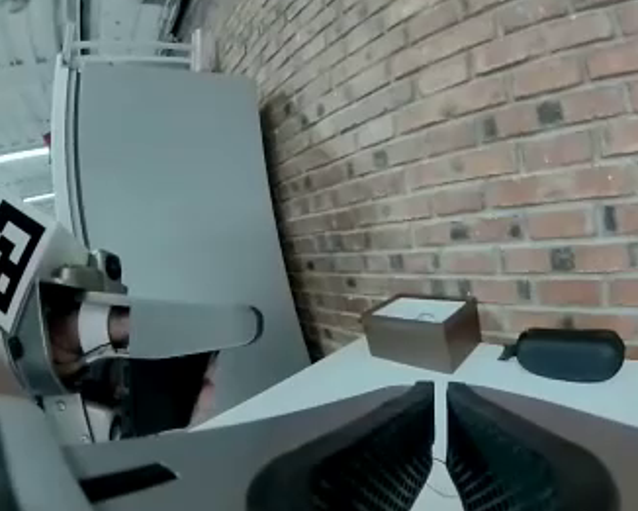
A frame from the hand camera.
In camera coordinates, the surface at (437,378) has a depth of 45 cm.
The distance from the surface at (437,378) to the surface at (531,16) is 62 cm.
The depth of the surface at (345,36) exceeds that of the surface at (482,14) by 27 cm.
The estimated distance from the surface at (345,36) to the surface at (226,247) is 61 cm.
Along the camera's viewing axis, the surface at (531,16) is 29 cm out.
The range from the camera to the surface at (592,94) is 25 cm.
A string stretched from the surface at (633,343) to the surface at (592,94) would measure 40 cm.
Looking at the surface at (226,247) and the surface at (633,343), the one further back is the surface at (226,247).
